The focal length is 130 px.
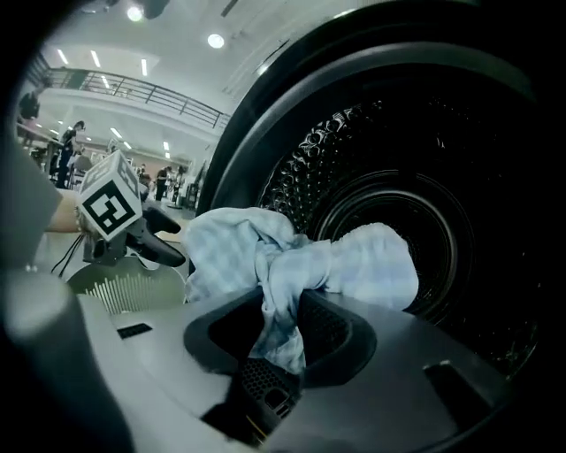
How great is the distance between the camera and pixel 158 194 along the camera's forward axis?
366.8 centimetres

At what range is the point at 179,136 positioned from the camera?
3.576 meters

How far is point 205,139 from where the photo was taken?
12.533 feet

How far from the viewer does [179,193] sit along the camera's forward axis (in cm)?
374.3

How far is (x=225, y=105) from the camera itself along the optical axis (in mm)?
3729

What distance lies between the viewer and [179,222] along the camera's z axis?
185.7 cm

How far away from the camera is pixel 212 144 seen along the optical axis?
4.140 metres

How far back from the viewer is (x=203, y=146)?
13.710ft
